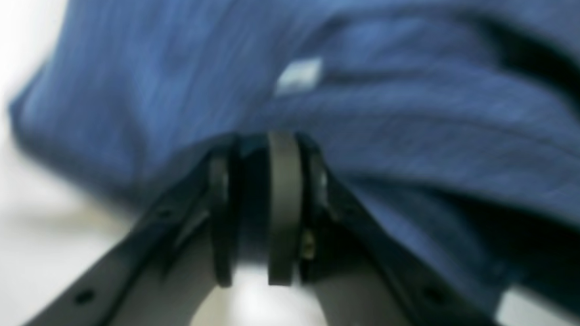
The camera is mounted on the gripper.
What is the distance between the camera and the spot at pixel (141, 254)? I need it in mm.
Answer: 66
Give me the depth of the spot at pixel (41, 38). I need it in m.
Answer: 0.120
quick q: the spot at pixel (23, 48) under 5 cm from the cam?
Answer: no
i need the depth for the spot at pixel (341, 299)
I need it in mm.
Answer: 82
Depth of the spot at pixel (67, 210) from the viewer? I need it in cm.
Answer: 11.8
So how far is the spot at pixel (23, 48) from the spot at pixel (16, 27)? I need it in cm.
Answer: 0.8
